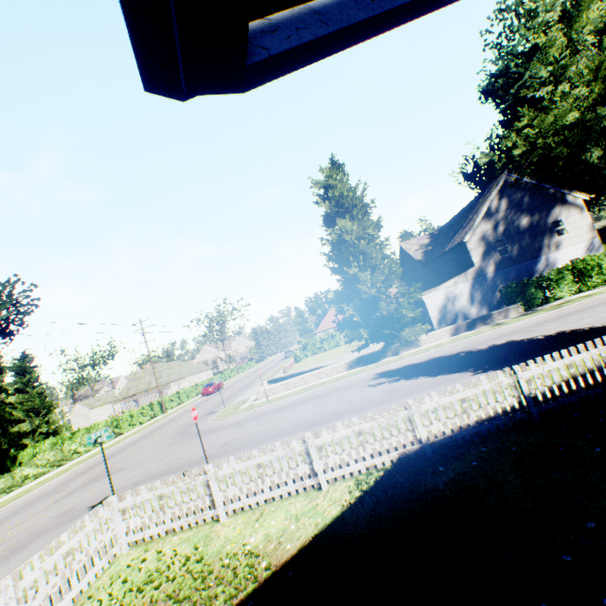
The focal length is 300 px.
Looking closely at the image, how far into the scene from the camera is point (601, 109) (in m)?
16.3

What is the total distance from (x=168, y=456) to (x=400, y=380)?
1200cm

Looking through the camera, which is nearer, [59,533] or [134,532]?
[134,532]

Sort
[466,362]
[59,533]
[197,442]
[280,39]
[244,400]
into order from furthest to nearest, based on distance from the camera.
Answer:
[244,400], [197,442], [466,362], [59,533], [280,39]

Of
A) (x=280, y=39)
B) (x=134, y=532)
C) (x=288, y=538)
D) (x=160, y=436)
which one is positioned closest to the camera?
(x=280, y=39)

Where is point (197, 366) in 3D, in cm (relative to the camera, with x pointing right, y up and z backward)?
(-2592, -1569, -7438)

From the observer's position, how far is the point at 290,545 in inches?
212

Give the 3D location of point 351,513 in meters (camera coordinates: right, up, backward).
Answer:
(0.93, -4.01, -5.77)

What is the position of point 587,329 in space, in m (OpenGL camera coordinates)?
(11.79, -1.12, -12.55)

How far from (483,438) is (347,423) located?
302 cm

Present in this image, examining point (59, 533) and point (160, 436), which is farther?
point (160, 436)

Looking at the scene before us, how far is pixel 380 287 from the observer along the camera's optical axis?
2228 cm

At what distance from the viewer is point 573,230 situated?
25344 millimetres

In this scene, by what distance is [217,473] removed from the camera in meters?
7.20

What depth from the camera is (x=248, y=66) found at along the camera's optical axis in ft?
3.09

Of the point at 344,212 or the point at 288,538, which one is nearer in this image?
the point at 288,538

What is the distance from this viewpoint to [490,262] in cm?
2559

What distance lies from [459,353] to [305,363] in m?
27.7

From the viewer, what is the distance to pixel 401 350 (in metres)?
22.0

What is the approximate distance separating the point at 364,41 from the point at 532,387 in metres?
8.13

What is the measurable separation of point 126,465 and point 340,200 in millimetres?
21567

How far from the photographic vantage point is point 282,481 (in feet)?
23.4

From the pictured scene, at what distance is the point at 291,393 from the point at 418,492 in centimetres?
1557
